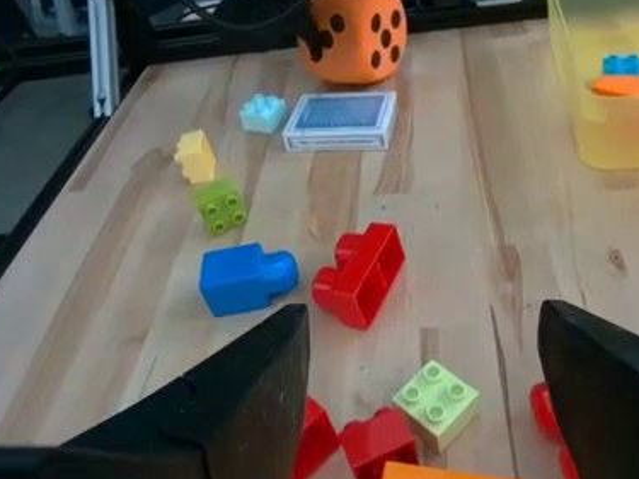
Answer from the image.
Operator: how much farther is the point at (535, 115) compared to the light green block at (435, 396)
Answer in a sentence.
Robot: Relative to the light green block at (435, 396), the point at (535, 115) is further back by 19.0 centimetres.
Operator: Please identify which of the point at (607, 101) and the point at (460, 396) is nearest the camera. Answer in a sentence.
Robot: Of the two, the point at (607, 101) and the point at (460, 396), the one nearest the camera is the point at (460, 396).
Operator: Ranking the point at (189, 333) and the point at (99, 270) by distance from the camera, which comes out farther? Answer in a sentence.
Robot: Between the point at (189, 333) and the point at (99, 270), the one lying at greater depth is the point at (99, 270).
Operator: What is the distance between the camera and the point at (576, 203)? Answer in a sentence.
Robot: The point at (576, 203) lies at roughly 37.8 centimetres from the camera.
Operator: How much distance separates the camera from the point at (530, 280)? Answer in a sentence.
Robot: The camera's distance to the point at (530, 280) comes out to 33.9 centimetres.
